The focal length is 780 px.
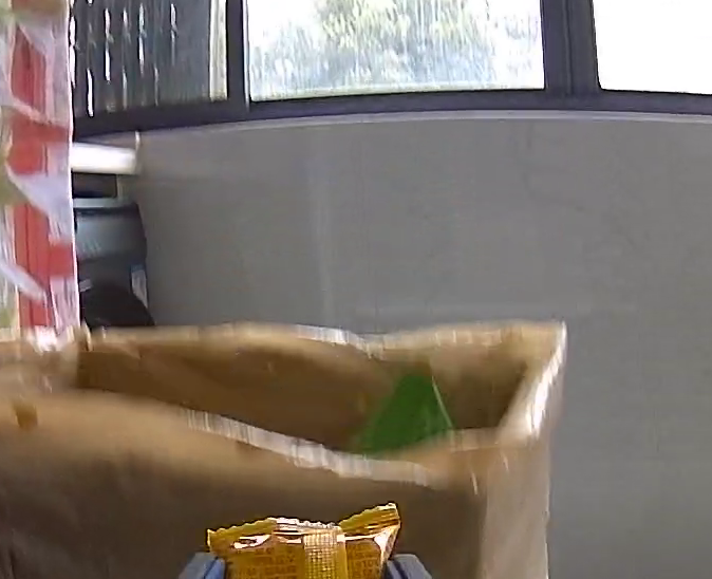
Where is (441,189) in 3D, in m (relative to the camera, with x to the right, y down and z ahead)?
(0.170, -0.200, 1.568)

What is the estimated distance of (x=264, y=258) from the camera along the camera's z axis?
1.67 m

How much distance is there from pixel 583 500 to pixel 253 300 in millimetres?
818

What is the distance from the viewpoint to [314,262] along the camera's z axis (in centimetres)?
163.9

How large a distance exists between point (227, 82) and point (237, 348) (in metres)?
1.44

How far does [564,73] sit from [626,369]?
0.64 metres

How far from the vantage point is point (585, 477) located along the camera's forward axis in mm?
1555

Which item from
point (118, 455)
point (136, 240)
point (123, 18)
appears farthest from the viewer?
point (123, 18)

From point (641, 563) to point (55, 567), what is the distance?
1.56m

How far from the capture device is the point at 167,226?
1717mm

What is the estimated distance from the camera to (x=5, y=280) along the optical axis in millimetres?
872

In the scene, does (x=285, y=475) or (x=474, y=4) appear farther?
(x=474, y=4)

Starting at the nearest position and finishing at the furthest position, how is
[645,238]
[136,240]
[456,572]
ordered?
[456,572] → [645,238] → [136,240]

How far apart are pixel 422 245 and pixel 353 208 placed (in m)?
0.16

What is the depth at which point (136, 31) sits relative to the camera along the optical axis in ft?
6.15

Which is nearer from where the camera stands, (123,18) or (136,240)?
(136,240)

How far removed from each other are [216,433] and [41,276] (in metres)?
0.79

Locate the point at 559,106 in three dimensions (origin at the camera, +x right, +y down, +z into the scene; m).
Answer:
(0.431, -0.393, 1.611)

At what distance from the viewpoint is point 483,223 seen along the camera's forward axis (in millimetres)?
1554

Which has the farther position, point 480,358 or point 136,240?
point 136,240

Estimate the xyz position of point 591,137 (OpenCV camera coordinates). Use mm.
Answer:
(461, -304, 1490)

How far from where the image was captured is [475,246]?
1560 millimetres

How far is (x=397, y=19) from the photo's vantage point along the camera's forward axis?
5.563 feet
